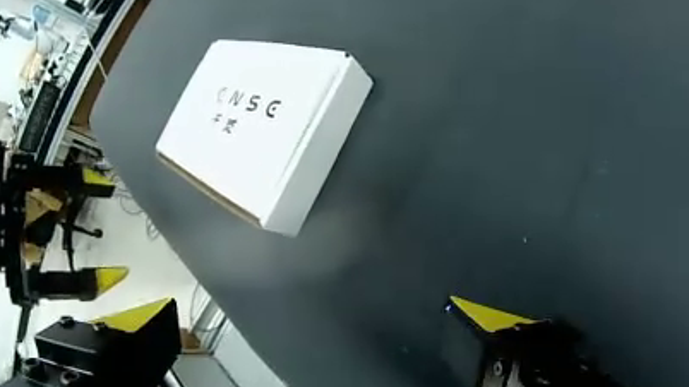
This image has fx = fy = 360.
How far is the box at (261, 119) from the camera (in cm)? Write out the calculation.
Real size: about 13.7 cm
Edge pixels: (221, 201), (298, 46)
Size in the image = sqrt((298 - 221)^2 + (201 - 46)^2) = 173 px
Distance from the camera = focal length * real size / size in the image = 360 * 13.7 / 173 = 28.5 cm
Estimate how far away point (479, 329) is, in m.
0.082
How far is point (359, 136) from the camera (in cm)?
27.3
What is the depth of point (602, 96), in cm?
17.3
